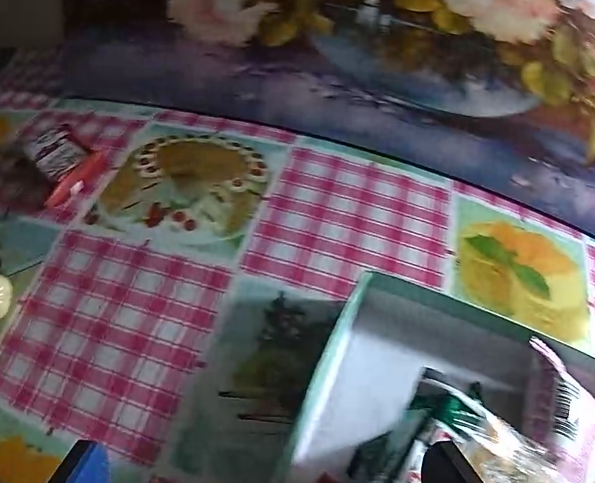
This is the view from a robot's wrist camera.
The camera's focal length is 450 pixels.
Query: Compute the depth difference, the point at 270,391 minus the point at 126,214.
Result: Around -6.6 cm, I think.
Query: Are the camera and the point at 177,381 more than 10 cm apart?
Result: yes
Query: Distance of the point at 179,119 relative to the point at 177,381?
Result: That's roughly 22.5 cm.
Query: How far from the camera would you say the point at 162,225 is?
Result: Approximately 28.0 cm.
